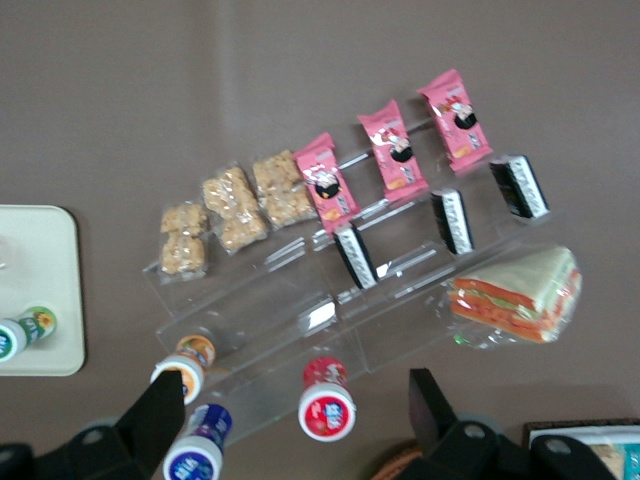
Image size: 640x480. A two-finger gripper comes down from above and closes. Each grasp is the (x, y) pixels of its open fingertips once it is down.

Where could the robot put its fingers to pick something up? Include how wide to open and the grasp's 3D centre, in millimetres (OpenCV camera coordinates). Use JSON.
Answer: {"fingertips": [[424, 236], [474, 205]], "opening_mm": 72, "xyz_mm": [153, -24, 472]}

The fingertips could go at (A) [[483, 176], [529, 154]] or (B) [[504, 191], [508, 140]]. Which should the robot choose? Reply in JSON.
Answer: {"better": "A", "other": "finger_hits_object"}

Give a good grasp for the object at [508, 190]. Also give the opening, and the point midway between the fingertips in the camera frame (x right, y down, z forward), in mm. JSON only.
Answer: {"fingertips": [[491, 203], [542, 176]], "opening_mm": 71, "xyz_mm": [237, -63, 473]}

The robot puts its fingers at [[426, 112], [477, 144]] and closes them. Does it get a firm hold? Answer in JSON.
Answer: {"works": false, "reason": "too_narrow"}

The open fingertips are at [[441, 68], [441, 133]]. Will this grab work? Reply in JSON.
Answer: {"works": false, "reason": "finger_hits_object"}

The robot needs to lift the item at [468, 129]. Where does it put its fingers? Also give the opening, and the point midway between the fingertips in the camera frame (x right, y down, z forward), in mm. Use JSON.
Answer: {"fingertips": [[422, 135], [481, 122]], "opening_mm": 84, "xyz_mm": [177, -155, 532]}

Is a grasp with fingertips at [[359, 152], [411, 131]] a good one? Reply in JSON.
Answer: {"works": true}

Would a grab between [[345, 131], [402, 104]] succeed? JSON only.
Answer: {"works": false, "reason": "off_balance"}

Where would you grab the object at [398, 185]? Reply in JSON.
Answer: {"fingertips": [[368, 167], [414, 148]]}

